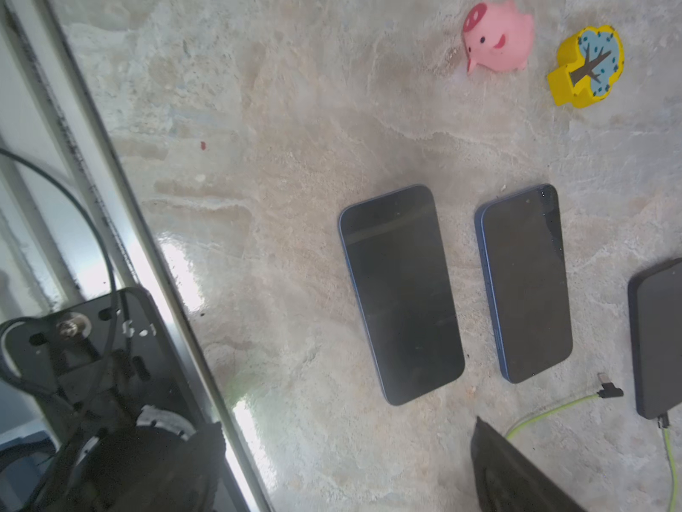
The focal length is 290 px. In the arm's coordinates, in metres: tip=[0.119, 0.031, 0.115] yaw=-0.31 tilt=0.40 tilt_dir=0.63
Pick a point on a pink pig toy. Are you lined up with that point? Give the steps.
Pink pig toy: pixel (498, 30)
Going straight down, the gripper lands at: (311, 323)
Gap right in the picture ≈ 0.117 m
Gap up in the picture ≈ 0.174 m
Picture right, in the arm's axes = (cos(yaw), sin(yaw)) = (cos(-0.31), sin(-0.31)) = (0.952, -0.305)
Picture up, in the arm's axes = (-sin(yaw), cos(yaw)) = (0.305, 0.952)
Move = gap right * picture right + gap up * picture up = 0.117 * (0.952, -0.305) + 0.174 * (0.305, 0.952) = (0.164, 0.130) m
Target = tip + move = (0.119, 0.031) + (0.164, 0.130) = (0.283, 0.161) m
Length of the move = sqrt(0.164^2 + 0.130^2) = 0.209 m
Lined up (within 0.02 m)? 0.209 >= 0.02, so no
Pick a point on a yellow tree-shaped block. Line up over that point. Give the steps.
Yellow tree-shaped block: pixel (586, 75)
Going straight down, the gripper lands at: (311, 323)
Gap right in the picture ≈ 0.202 m
Gap up in the picture ≈ 0.162 m
Picture right, in the arm's axes = (cos(yaw), sin(yaw)) = (cos(-0.31), sin(-0.31)) = (0.952, -0.305)
Picture up, in the arm's axes = (-sin(yaw), cos(yaw)) = (0.305, 0.952)
Move = gap right * picture right + gap up * picture up = 0.202 * (0.952, -0.305) + 0.162 * (0.305, 0.952) = (0.242, 0.093) m
Target = tip + move = (0.119, 0.031) + (0.242, 0.093) = (0.361, 0.124) m
Length of the move = sqrt(0.242^2 + 0.093^2) = 0.259 m
Lined up before moving (within 0.02 m)? 0.259 >= 0.02, so no
